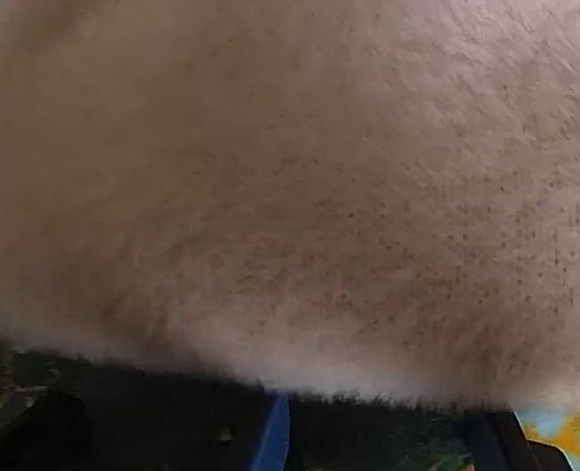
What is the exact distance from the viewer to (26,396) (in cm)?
14.3

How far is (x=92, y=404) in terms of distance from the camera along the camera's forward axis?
13.6 cm

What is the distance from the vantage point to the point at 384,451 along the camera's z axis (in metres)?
0.116

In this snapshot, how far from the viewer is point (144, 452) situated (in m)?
0.128

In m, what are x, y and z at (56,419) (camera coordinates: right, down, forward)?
(-0.059, 0.044, 0.121)

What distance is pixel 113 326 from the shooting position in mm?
101

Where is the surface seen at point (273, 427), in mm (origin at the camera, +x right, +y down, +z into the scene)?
(-4, 37, 103)

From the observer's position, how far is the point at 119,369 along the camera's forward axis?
0.447ft

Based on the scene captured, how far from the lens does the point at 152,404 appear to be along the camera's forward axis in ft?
0.435

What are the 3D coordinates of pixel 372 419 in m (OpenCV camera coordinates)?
(0.018, 0.042, 0.120)

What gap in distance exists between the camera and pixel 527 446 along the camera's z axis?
0.282 feet

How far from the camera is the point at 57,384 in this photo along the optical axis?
5.58 inches
